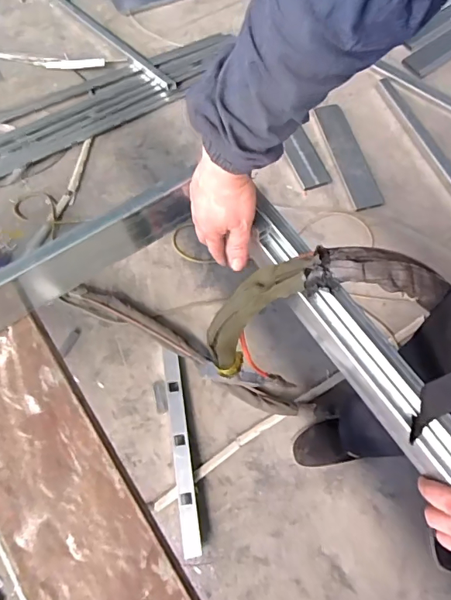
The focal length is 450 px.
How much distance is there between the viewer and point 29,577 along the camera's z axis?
1.685ft

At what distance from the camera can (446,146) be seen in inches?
60.48

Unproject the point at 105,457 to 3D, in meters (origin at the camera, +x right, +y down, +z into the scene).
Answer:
(-0.144, 0.186, 0.561)

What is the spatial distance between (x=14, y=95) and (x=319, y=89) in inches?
60.56

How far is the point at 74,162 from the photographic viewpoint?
1464mm

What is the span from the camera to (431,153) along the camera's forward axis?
1.52 metres

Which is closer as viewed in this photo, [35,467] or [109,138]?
[35,467]

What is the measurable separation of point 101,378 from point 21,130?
0.90 m

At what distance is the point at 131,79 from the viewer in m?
1.58

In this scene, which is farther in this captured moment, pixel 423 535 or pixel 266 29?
pixel 423 535

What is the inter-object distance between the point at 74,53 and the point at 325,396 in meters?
1.50

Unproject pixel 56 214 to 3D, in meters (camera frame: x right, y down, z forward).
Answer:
(-0.523, -0.269, 1.397)

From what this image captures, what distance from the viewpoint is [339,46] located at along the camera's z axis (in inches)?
13.22

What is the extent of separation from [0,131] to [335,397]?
136.9 centimetres

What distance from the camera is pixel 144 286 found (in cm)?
134.4

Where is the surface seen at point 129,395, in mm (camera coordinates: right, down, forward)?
(-251, 245, 1219)

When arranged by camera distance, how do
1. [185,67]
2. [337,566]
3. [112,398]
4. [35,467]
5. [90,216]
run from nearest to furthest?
[35,467], [337,566], [112,398], [90,216], [185,67]

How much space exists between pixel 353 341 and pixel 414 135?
1269 millimetres

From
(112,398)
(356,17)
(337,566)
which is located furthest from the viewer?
(112,398)

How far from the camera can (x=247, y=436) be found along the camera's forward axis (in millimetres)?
1215

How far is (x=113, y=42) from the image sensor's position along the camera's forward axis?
165.1cm

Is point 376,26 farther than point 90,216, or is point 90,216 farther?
point 90,216

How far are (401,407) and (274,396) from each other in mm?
716
